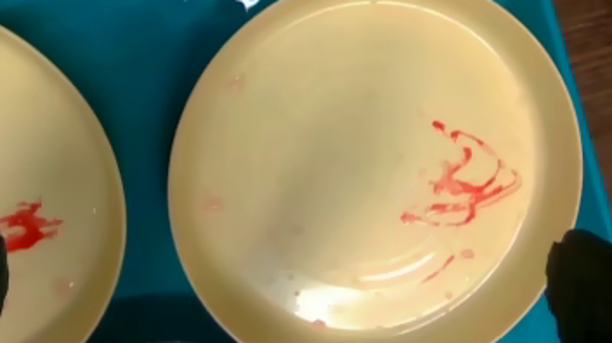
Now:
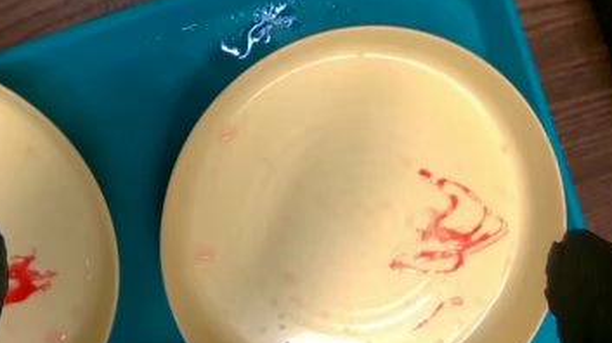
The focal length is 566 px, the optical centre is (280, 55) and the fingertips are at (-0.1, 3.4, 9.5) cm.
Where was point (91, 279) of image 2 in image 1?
[97, 228]
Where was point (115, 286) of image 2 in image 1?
[122, 234]
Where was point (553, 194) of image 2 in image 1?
[570, 149]
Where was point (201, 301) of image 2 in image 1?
[209, 251]
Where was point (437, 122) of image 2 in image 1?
[453, 72]
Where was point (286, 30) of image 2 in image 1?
out of view
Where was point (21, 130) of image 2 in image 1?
[26, 76]
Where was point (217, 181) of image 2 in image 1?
[226, 130]
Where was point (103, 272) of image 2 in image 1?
[109, 221]
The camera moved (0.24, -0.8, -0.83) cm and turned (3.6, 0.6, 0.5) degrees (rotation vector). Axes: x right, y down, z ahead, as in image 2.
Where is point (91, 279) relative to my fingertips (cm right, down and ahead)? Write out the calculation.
Match in image 1: (97, 228)
Lens distortion: small, but the shift is too small to rely on once the turn is undone
Depth ≈ 24.9 cm
Right of the camera ≈ -8.4 cm
Down from the camera ≈ 10.0 cm
From the fingertips = (right, down, depth) - fingertips = (-8.4, 10.0, 24.9) - (-0.1, 3.4, 9.5) = (-8.3, 6.6, 15.4) cm
Would closing now pinch that exact spot? no
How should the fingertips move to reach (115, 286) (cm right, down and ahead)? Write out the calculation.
Match in image 1: (122, 234)
Lens distortion: small, but the shift is too small to rely on once the turn is undone
Depth ≈ 23.6 cm
Right of the camera = (x - centre x) × depth / focal length = (115 - 280) × 23.6 / 566 = -6.9 cm
Down from the camera = (y - centre y) × depth / focal length = (286 - 55) × 23.6 / 566 = 9.6 cm
From the fingertips = (right, down, depth) - fingertips = (-6.9, 9.6, 23.6) - (-0.1, 3.4, 9.5) = (-6.8, 6.2, 14.1) cm
Would closing now pinch that exact spot? no
